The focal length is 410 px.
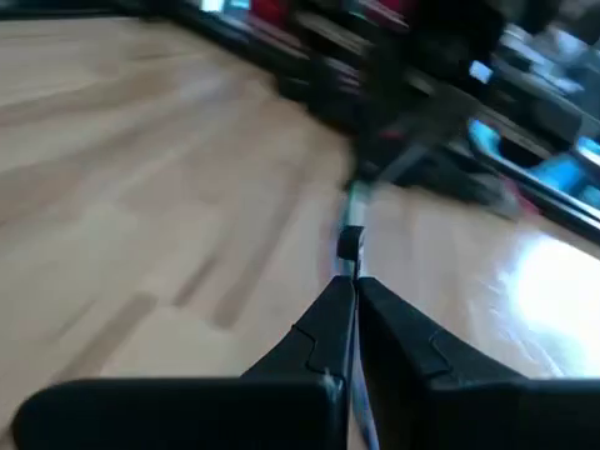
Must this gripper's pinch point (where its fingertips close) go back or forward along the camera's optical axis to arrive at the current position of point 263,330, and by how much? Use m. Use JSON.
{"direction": "forward", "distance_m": 0.074}

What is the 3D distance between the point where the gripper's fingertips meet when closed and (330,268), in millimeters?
133

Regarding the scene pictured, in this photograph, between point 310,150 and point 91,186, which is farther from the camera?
point 310,150

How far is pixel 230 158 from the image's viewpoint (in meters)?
0.30

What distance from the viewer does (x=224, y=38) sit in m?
0.51

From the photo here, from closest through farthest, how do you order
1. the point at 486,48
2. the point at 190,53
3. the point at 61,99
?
the point at 486,48
the point at 61,99
the point at 190,53

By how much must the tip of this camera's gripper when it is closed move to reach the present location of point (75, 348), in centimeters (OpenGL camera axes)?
(-9.4, -2.4, -3.5)

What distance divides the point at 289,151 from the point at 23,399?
0.26 meters

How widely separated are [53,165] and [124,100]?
4.15 inches

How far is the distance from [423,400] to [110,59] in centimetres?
37.9

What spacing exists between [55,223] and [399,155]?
17.4 centimetres

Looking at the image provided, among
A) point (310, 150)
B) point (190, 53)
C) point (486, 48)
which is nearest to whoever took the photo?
point (486, 48)

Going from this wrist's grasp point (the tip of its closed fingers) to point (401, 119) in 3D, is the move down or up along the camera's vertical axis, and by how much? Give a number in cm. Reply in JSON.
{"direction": "up", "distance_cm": 7.8}

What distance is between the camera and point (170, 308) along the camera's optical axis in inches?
6.82

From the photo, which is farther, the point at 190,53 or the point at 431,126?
the point at 190,53

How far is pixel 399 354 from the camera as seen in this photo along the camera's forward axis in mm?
66

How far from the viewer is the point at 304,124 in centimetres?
41.7

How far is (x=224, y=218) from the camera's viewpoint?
23.7 cm

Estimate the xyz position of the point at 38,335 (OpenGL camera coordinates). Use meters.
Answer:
(-0.090, -0.038, -0.142)

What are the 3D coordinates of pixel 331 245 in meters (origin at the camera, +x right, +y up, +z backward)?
(0.021, -0.013, -0.260)

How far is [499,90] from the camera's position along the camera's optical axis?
214 millimetres

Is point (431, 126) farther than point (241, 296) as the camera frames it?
Yes

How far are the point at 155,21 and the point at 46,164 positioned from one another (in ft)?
1.12

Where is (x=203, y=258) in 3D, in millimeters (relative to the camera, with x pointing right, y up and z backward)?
(-48, -17, -204)

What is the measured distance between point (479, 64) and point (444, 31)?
0.085 feet

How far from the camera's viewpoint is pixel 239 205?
0.25 meters

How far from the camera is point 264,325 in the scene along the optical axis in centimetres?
18.6
